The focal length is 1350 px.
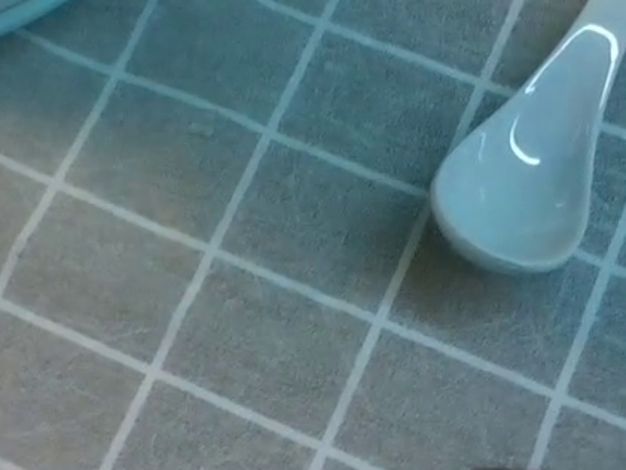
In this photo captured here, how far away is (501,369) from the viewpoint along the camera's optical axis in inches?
14.18

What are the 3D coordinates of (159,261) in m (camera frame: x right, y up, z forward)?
(-0.042, -0.007, 0.365)

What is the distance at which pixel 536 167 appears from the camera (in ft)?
1.200

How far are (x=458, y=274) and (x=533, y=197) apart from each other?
0.093 feet

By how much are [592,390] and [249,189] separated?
0.104m

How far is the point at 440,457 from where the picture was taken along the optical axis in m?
0.351

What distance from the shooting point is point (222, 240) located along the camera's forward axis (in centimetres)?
36.9

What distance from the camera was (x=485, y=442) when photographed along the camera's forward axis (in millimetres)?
353

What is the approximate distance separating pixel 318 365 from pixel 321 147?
0.063 m

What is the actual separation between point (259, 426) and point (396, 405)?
0.036m

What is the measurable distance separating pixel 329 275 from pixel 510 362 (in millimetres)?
52

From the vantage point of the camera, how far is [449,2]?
0.401 m

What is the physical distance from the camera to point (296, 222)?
1.220 ft

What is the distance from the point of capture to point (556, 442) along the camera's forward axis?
0.354 meters

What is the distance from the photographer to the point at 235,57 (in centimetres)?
38.9

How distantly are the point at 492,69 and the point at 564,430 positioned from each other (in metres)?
0.105

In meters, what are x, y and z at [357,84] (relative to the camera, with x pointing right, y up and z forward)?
(0.013, 0.043, 0.389)

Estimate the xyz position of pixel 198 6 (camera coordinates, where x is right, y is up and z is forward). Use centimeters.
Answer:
(-3.3, 6.7, 39.5)
